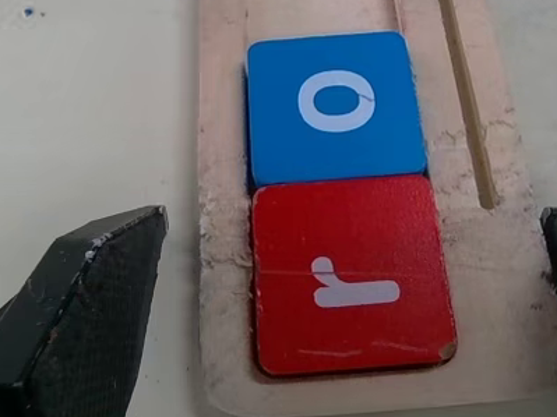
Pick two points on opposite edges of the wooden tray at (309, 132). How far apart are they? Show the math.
Actual size ≈ 6.3 cm
Endpoints: (198, 134), (516, 131)
Size in the image = √((516 - 198)² + (134 - 131)²) = 318 px
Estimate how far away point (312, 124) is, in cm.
10.1
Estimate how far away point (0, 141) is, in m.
0.115
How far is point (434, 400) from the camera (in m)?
0.088
